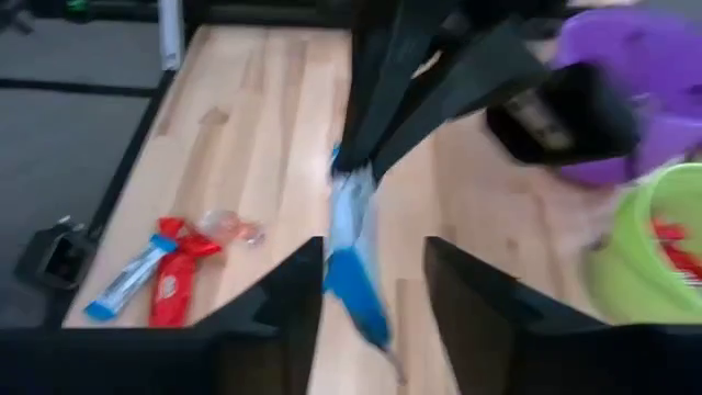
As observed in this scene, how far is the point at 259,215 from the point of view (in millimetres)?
397

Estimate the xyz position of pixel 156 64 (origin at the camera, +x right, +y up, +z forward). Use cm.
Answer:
(-28.2, 19.3, 51.9)

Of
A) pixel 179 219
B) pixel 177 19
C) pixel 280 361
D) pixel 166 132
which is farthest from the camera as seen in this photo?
pixel 177 19

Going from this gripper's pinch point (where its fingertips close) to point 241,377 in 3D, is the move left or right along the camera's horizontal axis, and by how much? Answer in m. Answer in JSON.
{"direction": "left", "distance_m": 0.022}

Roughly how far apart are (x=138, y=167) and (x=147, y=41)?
0.245 m

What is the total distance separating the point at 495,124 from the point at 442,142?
276mm

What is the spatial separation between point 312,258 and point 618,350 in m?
0.062

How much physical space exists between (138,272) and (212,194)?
0.110m

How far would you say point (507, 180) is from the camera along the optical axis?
1.415ft

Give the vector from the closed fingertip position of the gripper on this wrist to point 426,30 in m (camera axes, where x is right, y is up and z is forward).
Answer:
(0.016, 0.075, 0.013)

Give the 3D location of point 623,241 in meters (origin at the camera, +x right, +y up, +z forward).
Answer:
(0.218, -0.036, 0.282)

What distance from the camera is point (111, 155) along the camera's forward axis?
16.92 inches

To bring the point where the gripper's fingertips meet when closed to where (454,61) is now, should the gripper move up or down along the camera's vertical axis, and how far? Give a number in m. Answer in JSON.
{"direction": "up", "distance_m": 0.067}

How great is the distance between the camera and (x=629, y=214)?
28.0 cm

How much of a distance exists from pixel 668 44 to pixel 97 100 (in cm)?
70.2

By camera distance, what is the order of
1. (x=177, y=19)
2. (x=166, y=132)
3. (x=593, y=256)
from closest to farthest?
1. (x=593, y=256)
2. (x=166, y=132)
3. (x=177, y=19)

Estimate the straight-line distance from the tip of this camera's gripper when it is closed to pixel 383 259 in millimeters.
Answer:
271

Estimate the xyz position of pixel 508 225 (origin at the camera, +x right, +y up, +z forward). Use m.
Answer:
(0.179, -0.033, 0.400)

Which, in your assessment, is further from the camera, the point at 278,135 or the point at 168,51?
the point at 168,51

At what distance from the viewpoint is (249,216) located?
0.396 m

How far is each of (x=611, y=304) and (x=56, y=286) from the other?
0.514 meters

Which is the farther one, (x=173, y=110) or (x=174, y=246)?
(x=173, y=110)

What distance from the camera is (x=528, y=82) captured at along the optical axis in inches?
5.43

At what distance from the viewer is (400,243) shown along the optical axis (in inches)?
15.18

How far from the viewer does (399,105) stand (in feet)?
0.416

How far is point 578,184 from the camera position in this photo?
1.414 feet

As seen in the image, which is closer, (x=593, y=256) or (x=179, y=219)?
(x=593, y=256)
